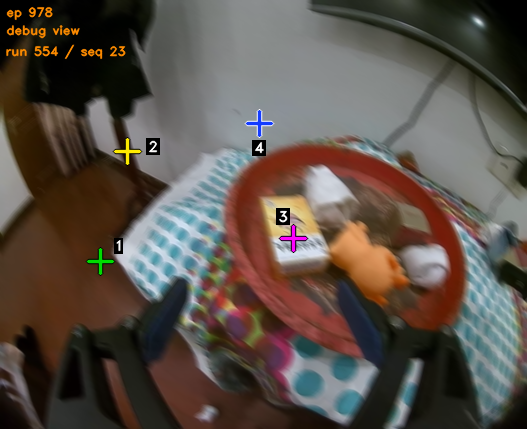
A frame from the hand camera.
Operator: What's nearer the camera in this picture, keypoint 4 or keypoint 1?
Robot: Keypoint 4.
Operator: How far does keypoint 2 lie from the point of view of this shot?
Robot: Roughly 70.0 centimeters.
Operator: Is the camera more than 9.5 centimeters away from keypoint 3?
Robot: Yes.
